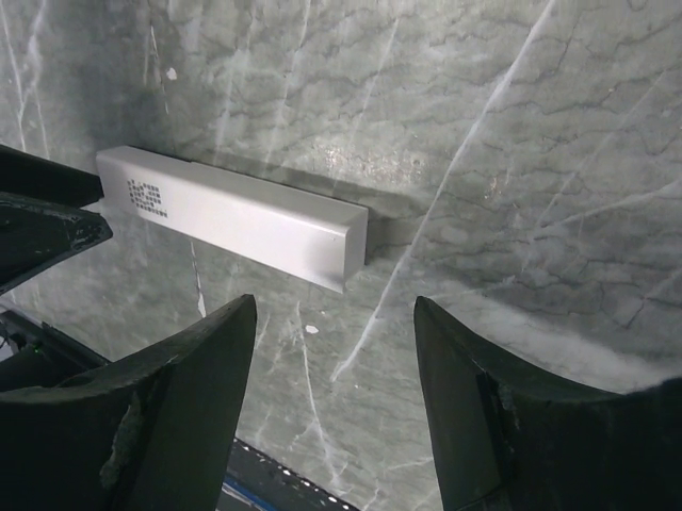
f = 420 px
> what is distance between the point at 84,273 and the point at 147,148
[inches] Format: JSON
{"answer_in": 6.6}
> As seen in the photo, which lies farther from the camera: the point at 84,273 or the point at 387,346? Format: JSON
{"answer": "point at 84,273"}
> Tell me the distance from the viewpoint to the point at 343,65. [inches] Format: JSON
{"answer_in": 6.0}
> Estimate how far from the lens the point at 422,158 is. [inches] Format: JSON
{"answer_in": 5.9}
